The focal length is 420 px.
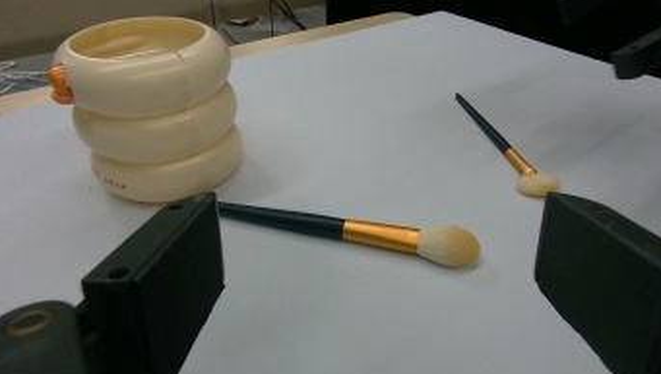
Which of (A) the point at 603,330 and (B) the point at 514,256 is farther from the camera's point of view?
(B) the point at 514,256

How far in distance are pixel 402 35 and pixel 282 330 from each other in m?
0.478

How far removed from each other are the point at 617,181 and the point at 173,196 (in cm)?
32.7

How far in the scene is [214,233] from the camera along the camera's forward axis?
9.2 centimetres

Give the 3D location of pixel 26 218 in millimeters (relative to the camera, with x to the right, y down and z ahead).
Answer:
(-195, 20, 276)

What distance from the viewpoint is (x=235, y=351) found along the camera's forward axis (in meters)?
0.202

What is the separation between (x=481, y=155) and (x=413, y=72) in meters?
0.174

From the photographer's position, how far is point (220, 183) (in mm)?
298

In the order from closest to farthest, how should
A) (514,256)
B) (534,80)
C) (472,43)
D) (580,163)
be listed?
(514,256) → (580,163) → (534,80) → (472,43)

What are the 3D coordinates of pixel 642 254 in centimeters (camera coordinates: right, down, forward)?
(5.3, 1.1, 6.8)

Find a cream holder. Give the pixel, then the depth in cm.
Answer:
[150, 107], 24.0 cm

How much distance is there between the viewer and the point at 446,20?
25.22 inches

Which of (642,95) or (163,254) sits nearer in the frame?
(163,254)

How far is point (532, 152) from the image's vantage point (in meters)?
0.346

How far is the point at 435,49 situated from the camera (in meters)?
0.537

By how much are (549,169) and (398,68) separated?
22.0 centimetres

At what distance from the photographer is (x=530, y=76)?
1.537 feet

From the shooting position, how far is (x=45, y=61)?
212.1cm
